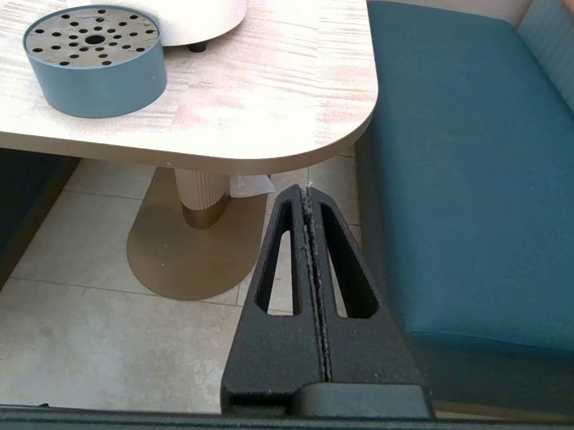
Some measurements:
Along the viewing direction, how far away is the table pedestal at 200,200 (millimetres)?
~1105mm
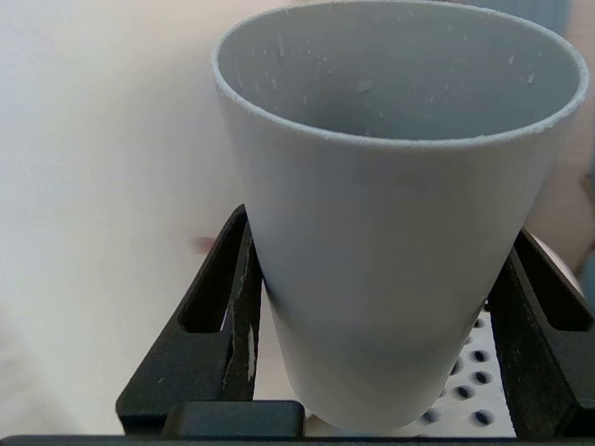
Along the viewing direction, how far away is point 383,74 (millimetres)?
~116mm
